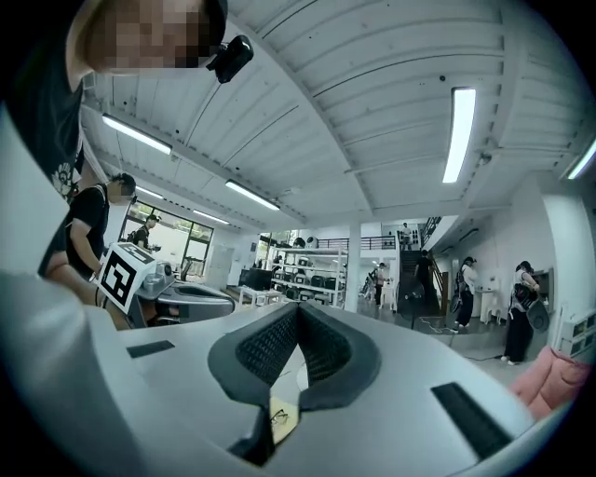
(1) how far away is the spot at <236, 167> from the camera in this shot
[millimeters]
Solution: 2341 millimeters
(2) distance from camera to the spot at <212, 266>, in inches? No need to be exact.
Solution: 200 inches
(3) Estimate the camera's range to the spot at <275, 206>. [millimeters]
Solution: 2876 millimeters
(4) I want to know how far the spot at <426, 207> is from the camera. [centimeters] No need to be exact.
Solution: 234 centimeters
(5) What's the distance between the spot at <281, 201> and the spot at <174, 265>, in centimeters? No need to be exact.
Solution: 495 centimeters
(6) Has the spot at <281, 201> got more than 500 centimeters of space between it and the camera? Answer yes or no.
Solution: no
